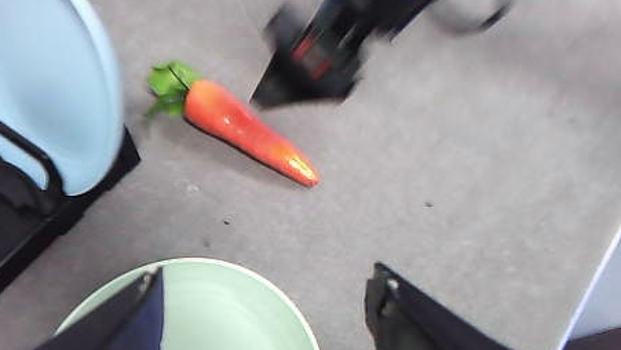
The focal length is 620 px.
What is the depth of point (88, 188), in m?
0.49
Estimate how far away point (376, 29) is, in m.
0.38
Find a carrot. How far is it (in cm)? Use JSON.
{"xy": [207, 104], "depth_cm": 53.9}
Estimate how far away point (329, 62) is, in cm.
41.4
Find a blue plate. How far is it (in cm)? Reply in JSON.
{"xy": [32, 58], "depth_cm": 50.5}
